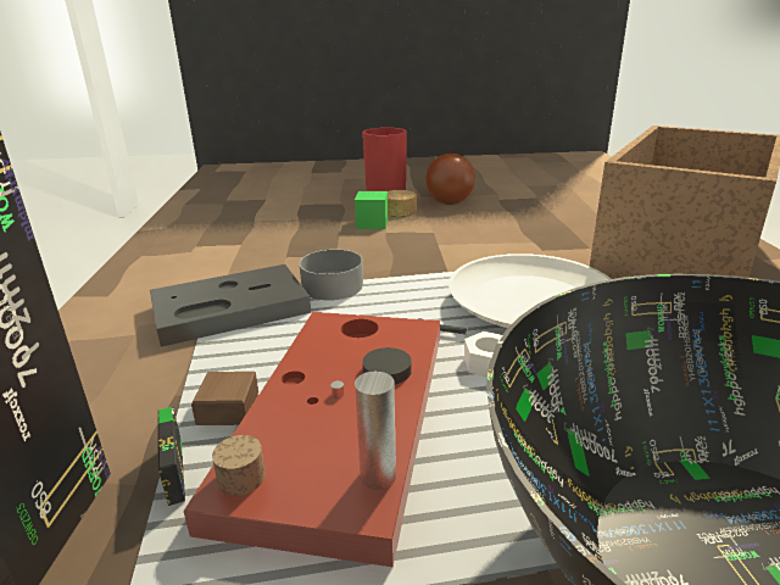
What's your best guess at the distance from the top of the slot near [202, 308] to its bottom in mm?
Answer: 5 millimetres
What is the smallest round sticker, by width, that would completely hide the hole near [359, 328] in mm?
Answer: 29 millimetres
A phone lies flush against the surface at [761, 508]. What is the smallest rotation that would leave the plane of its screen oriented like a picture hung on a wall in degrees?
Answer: 90°
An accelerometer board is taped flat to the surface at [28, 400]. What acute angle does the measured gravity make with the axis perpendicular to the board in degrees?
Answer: 90°
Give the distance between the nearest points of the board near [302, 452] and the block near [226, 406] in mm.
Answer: 6 millimetres
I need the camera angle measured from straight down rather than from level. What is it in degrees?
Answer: 64°
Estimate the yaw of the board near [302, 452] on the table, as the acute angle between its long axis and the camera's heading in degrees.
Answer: 11°
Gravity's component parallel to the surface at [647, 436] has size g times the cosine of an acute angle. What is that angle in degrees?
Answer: 43°
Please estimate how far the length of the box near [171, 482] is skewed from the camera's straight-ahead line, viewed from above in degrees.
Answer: 20°
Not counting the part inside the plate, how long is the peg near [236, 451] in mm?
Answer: 18 millimetres
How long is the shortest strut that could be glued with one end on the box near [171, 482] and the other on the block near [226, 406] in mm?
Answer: 14 millimetres
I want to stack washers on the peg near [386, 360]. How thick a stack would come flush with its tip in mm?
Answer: 8 millimetres
